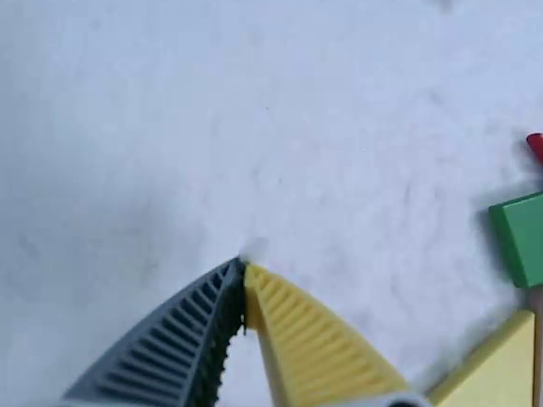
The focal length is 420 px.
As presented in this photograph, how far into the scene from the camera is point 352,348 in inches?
3.63

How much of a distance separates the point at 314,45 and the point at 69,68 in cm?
10.7

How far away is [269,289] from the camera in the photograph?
0.11 meters

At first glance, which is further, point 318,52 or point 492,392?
point 318,52

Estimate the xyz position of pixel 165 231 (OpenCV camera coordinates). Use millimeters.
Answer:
(-43, 11, 174)

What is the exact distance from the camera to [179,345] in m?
0.09

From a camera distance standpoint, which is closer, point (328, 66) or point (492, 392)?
point (492, 392)

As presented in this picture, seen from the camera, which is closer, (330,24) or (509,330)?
(509,330)

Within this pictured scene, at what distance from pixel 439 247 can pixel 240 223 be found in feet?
0.28

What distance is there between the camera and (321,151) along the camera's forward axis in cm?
18.3

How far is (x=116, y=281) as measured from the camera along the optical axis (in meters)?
0.17

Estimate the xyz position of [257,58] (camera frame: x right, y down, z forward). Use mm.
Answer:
(-6, -64, 188)

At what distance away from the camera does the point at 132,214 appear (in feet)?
0.57

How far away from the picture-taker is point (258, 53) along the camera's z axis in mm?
188

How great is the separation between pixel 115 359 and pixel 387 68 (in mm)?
162

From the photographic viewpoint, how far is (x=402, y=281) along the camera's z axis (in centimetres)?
17.7

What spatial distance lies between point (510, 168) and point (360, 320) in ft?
0.31

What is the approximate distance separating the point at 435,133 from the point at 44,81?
0.555 feet

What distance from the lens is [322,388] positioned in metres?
0.08

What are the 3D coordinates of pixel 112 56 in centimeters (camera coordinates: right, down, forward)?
(-6.8, -6.3, 18.3)

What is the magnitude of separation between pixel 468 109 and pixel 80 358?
19.2 cm
